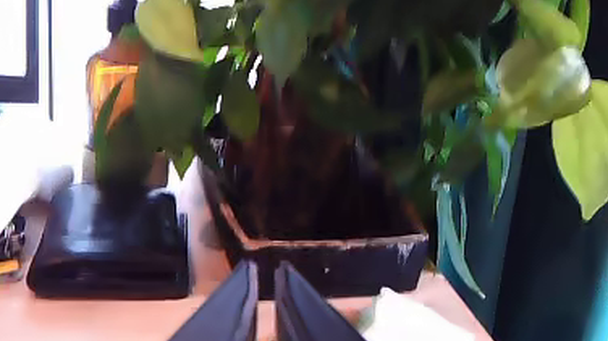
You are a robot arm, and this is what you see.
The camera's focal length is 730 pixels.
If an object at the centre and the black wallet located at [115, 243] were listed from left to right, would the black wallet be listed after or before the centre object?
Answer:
Before
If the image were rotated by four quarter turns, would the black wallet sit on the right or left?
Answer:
Left
